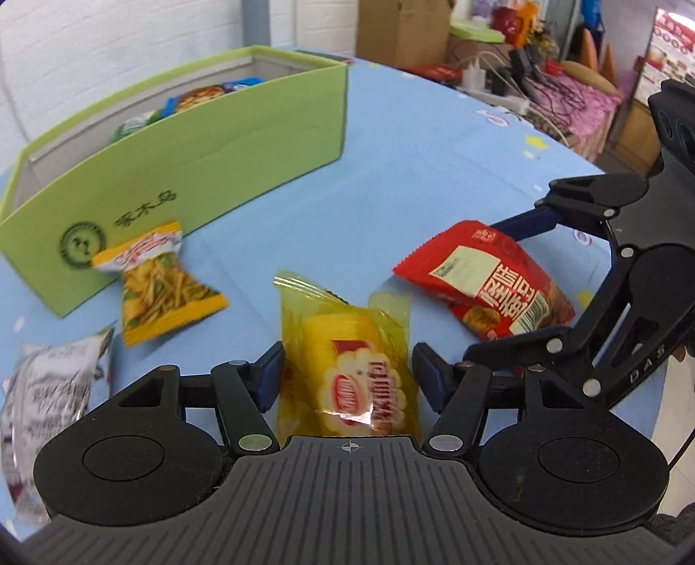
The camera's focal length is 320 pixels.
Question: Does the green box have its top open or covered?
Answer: The top of the green box is open.

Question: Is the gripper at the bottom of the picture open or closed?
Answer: It is open, with its two fingers apart.

Question: How much distance lies between the spot at pixel (469, 262) and the table at (435, 174), point to point? No need to be exact.
Answer: Around 5 inches, point to point.

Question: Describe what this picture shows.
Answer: Black robot grippers are among small snack packets on a blue-covered table, with a green box at the back left and a cluttered area in the background.

